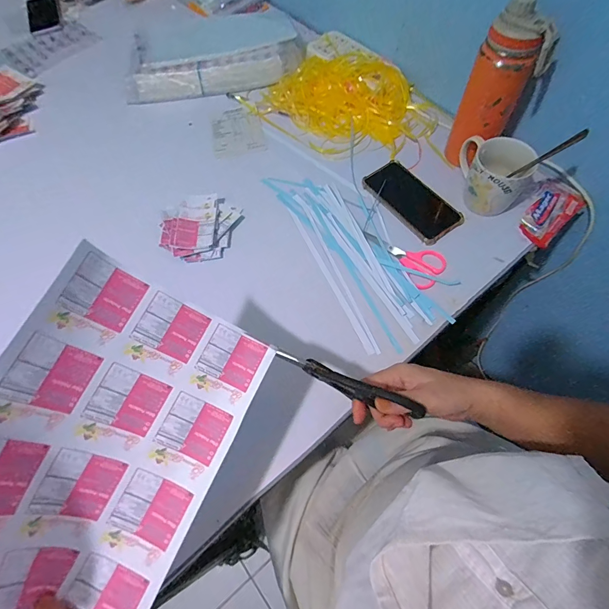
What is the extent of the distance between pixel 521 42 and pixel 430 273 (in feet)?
1.01

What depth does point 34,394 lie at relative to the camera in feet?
0.90

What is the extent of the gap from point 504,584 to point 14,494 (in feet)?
1.15

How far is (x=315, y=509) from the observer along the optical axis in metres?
0.51

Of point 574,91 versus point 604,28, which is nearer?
point 604,28

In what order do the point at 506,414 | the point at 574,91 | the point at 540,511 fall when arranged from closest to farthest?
the point at 540,511, the point at 506,414, the point at 574,91

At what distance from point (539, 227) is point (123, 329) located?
0.58 meters

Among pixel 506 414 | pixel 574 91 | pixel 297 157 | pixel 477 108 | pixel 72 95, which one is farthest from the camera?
pixel 72 95

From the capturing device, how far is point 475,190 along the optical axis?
0.52m

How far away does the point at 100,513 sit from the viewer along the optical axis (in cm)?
31.2

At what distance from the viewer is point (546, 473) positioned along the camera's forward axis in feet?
0.86

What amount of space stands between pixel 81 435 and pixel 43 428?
2.9 cm

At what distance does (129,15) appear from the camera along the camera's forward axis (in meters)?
0.80

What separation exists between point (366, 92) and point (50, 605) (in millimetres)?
799

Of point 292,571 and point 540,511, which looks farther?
point 292,571

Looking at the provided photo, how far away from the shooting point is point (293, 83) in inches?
27.20

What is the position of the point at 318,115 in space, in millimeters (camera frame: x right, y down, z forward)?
(29, -368, 675)

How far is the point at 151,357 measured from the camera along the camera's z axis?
331mm

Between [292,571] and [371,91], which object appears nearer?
[292,571]

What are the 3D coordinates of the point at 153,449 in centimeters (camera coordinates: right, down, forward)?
(-13.8, 13.3, 33.0)

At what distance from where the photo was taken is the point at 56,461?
29.0cm

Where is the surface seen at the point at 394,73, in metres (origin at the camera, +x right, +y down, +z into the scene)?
(0.172, -0.440, 0.658)

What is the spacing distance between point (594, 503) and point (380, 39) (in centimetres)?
87.7
